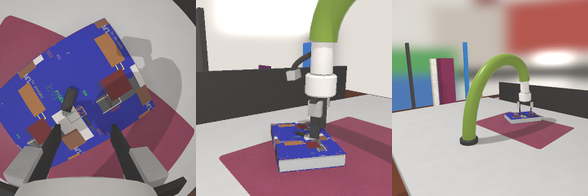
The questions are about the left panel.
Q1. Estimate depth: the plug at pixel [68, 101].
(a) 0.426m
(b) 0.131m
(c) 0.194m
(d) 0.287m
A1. b

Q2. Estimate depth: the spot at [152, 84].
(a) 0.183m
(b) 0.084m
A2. a

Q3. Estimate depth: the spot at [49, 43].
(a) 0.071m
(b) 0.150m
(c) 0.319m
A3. b

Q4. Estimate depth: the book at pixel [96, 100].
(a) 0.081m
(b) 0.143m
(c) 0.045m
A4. b

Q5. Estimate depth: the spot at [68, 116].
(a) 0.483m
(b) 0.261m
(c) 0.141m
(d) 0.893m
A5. c

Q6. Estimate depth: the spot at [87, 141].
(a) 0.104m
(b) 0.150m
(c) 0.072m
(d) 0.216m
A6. b

